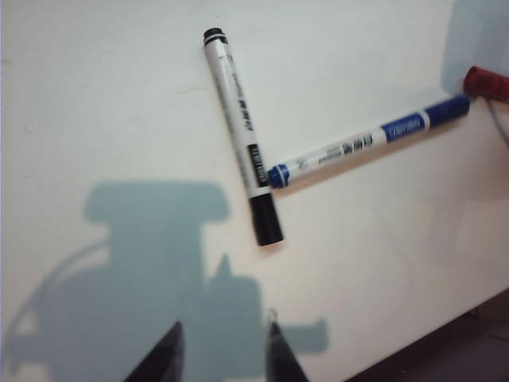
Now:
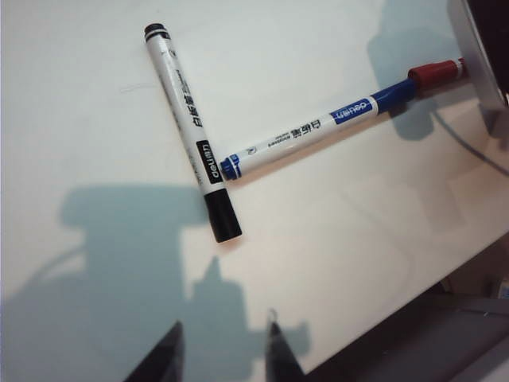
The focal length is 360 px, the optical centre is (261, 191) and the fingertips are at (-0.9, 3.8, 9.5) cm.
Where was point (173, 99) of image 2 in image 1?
[227, 102]
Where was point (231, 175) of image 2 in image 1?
[277, 183]
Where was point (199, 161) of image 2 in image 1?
[247, 165]
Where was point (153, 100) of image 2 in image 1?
[206, 102]
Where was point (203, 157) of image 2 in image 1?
[252, 161]
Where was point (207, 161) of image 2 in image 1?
[255, 165]
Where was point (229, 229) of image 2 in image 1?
[271, 234]
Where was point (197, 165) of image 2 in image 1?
[245, 168]
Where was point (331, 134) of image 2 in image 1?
[381, 149]
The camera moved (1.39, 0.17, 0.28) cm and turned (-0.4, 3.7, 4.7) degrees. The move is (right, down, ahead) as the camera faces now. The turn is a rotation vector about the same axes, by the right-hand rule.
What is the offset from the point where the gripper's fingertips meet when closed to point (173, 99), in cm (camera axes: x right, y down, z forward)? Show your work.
In image 1: (227, 102)
Lens distortion: small
With the camera's turn undone = (227, 102) rotated by (0.4, -3.7, -4.7) degrees = (196, 103)
Shift in x = 196 - 173 = 23 px
Pixels from centre = 196 - 261 = -65 px
Depth = (focal length × move right - pixels from centre × move ahead) / shift = (360 × 1.39 - (-65) × 0.28) / 23 = (500.4 - (-18.2)) / 23 = 518.6 / 23 = 22.5 cm
Right of the camera = (x - centre x) × depth / focal length = (173 - 261) × 22.5 / 360 = -5.5 cm
Down from the camera = (y - centre y) × depth / focal length = (99 - 191) × 22.5 / 360 = -5.8 cm
Offset = (right, down, depth) - fingertips = (-5.5, -5.8, 22.5) - (-0.9, 3.8, 9.5) = (-4.6, -9.6, 13.0) cm
Between the fingers? no
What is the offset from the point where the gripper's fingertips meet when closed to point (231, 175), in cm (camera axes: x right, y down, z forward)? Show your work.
In image 1: (277, 183)
Lens distortion: small
With the camera's turn undone = (277, 183) rotated by (0.4, -3.7, -4.7) degrees = (253, 180)
Shift in x = 253 - 231 = 22 px
Pixels from centre = 253 - 261 = -8 px
Depth = (focal length × move right - pixels from centre × move ahead) / shift = (360 × 1.39 - (-8) × 0.28) / 22 = (500.4 - (-2.24)) / 22 = 502.64 / 22 = 22.8 cm
Right of the camera = (x - centre x) × depth / focal length = (231 - 261) × 22.8 / 360 = -1.9 cm
Down from the camera = (y - centre y) × depth / focal length = (175 - 191) × 22.8 / 360 = -1.0 cm
Offset = (right, down, depth) - fingertips = (-1.9, -1.0, 22.8) - (-0.9, 3.8, 9.5) = (-1.0, -4.8, 13.3) cm
Between the fingers? no
